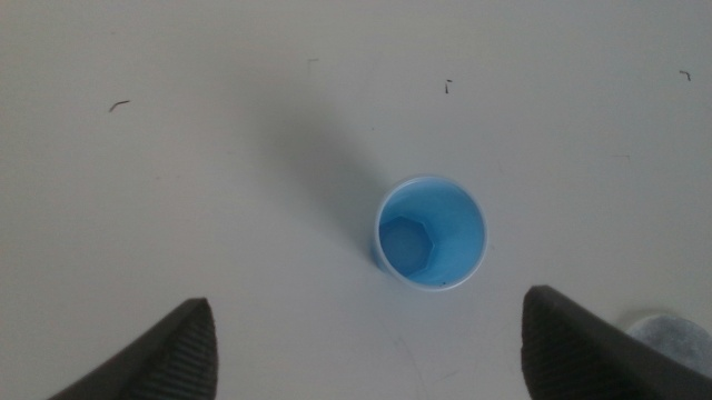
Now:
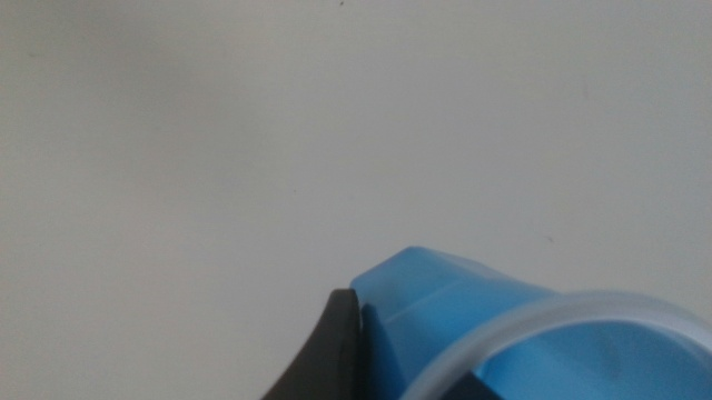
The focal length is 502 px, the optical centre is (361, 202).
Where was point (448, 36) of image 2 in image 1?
[430, 147]
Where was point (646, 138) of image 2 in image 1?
[547, 198]
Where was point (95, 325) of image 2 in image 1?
[245, 301]
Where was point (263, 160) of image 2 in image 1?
[335, 212]
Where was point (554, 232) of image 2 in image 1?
[500, 252]
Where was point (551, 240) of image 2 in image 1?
[499, 256]
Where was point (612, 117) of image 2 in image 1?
[525, 187]
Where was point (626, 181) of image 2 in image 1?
[539, 222]
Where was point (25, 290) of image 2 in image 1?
[210, 281]
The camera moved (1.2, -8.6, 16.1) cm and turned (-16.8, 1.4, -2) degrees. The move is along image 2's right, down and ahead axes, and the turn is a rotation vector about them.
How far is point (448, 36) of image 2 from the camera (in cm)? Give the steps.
Match in image 1: (430, 147)
Lens distortion: small
Corrected for the turn = (430, 147) rotated by (16.8, -1.4, 2) degrees = (427, -9)
Disparity in y = -9 - 36 = -45 px
Pixels from centre = -9 - 202 = -211 px
Depth = (focal length · move down - pixels from centre · move ahead) / disparity = (502 · (-8.6) - (-211) · 16.1) / (-45) = (-4317.2 - (-3397.1)) / (-45) = -920.1 / (-45) = 20.4 cm
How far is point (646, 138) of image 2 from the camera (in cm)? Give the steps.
Match in image 1: (547, 198)
Lens distortion: small
Corrected for the turn = (547, 198) rotated by (16.8, -1.4, 2) degrees = (544, 54)
Disparity in x = 544 - 646 = -102 px
Pixels from centre = 544 - 361 = 183 px
Depth = (focal length · move right - pixels from centre · move ahead) / disparity = (502 · 1.2 - 183 · 16.1) / (-102) = (602.4 - 2946.3) / (-102) = -2343.9 / (-102) = 23.0 cm
